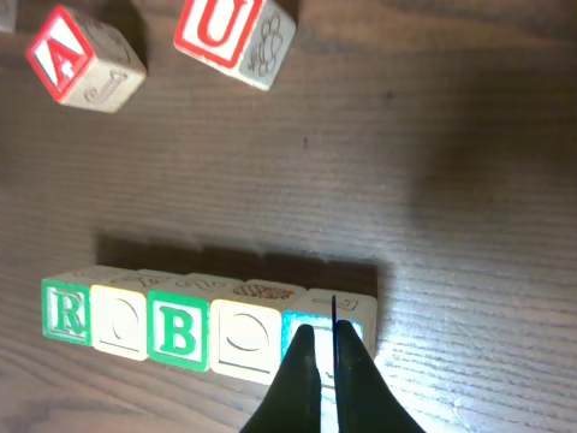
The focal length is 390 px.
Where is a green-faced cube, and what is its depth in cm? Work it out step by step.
Pixel: (67, 286)
Edges: (71, 343), (86, 269)
Size in pixels = √((86 − 71)² + (343 − 269)²) = 76 px
Real size ≈ 3.4 cm
Distance from the camera = focal length × real size ÷ size in pixels = 390 × 3.4 ÷ 76 = 17.4 cm
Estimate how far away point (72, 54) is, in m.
0.159
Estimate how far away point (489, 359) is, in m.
0.148
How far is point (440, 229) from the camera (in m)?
0.149
